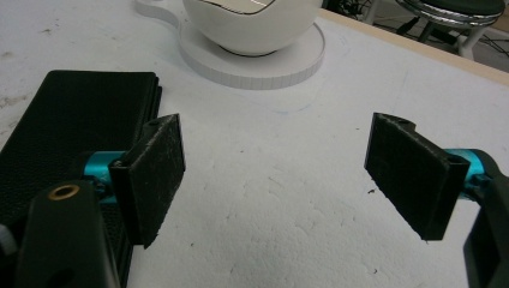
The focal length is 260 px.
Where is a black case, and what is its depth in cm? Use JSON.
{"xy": [89, 111], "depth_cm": 19.7}
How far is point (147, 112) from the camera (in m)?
0.21
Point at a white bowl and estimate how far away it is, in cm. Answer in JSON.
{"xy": [253, 27], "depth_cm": 21.7}
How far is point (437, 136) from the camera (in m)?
0.24
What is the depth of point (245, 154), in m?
0.21
